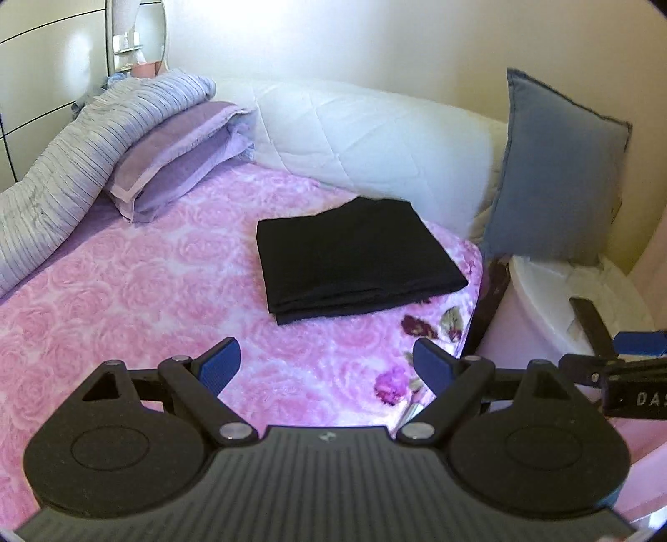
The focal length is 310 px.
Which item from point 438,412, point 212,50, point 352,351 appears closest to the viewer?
point 438,412

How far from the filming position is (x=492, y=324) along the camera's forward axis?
2.371ft

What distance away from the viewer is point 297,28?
0.816 metres

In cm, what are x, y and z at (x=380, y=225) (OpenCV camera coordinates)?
(10.0, -9.2, 59.7)

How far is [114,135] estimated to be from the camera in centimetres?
58.4

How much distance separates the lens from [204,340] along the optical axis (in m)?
0.446

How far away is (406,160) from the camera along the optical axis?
0.672 meters

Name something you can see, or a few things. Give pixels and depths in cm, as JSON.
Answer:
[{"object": "striped duvet", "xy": [75, 154], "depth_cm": 55.4}, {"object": "white quilted bolster", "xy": [366, 138], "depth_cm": 70.3}, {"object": "blue cushion", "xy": [554, 175], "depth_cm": 50.6}, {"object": "black garment", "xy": [354, 259], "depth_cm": 52.8}, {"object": "pink rose-patterned bedspread", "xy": [125, 300], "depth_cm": 49.4}]

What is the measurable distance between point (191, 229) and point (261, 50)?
2.551 ft

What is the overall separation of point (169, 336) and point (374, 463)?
1.564 feet

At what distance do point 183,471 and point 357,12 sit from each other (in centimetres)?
106.4

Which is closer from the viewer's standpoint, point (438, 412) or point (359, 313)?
point (438, 412)

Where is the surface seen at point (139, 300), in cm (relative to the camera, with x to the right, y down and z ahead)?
(-34.6, 5.1, 49.6)

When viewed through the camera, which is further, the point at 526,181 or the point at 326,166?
the point at 326,166

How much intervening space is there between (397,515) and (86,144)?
895mm

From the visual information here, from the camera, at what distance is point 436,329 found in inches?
18.35

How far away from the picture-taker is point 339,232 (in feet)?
1.882

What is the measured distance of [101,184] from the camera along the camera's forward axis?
0.608 m
